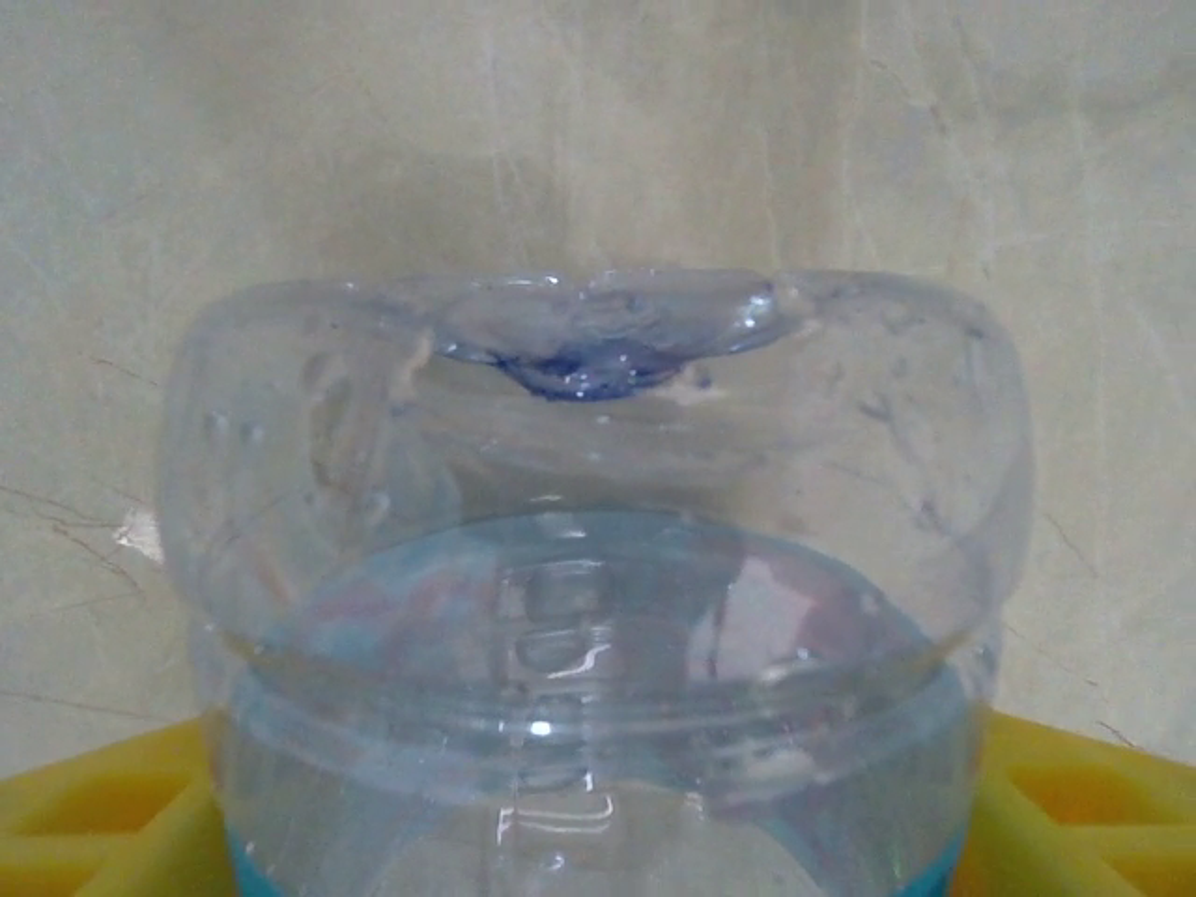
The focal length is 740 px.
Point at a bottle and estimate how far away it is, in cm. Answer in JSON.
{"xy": [600, 587], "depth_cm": 11.2}
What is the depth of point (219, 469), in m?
0.10
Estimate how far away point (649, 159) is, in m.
0.10
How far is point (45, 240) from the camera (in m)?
0.09
